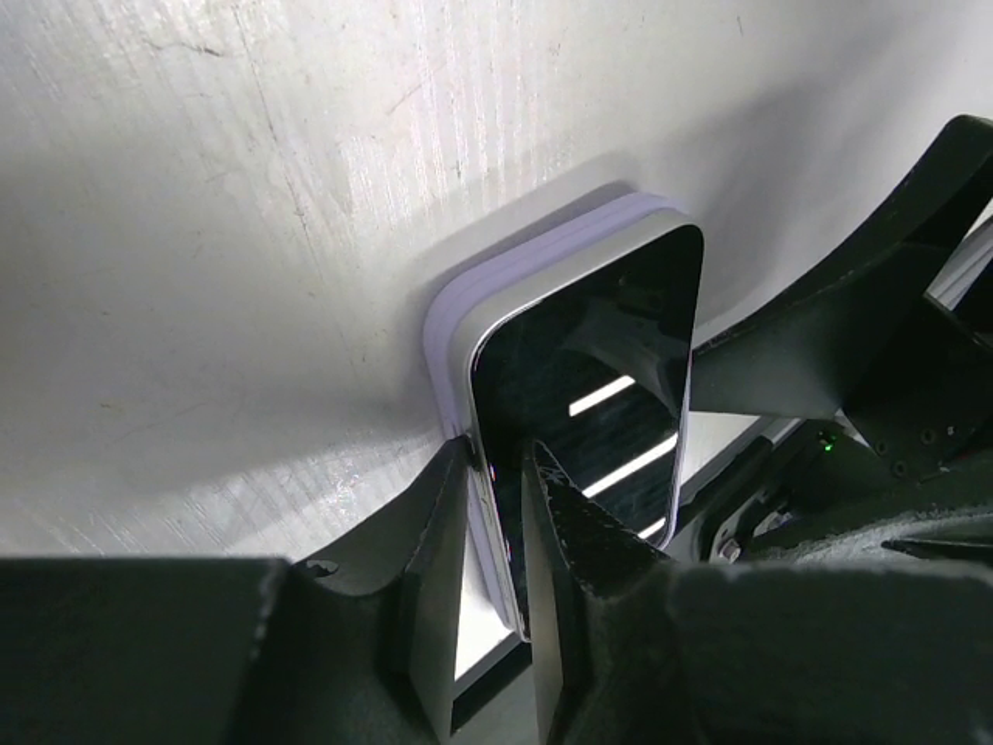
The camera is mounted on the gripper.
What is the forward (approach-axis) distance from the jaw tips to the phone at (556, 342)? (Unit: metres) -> 0.010
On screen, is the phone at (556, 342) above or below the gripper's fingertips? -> above
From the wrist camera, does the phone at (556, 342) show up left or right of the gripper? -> right
